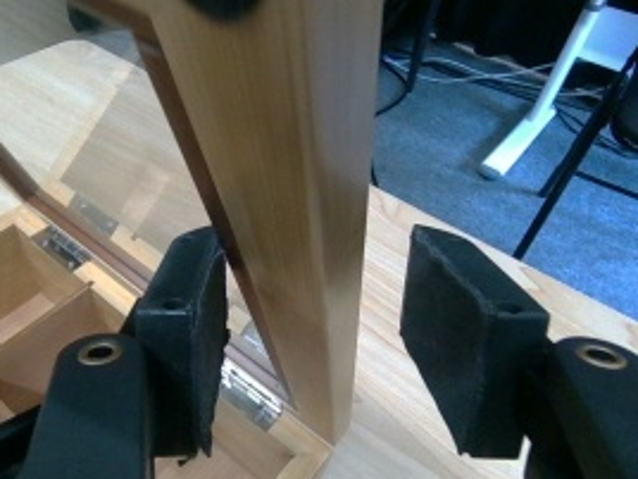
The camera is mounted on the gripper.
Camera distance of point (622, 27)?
Point (622, 27) appears at a camera distance of 1551 mm.

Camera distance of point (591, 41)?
Point (591, 41) appears at a camera distance of 1580 mm.

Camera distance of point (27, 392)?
Point (27, 392) appears at a camera distance of 259 mm.

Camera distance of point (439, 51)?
Point (439, 51) appears at a camera distance of 2024 mm.

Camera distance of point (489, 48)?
Point (489, 48) appears at a camera distance of 1996 mm.

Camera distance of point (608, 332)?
Point (608, 332) appears at a camera distance of 392 mm.

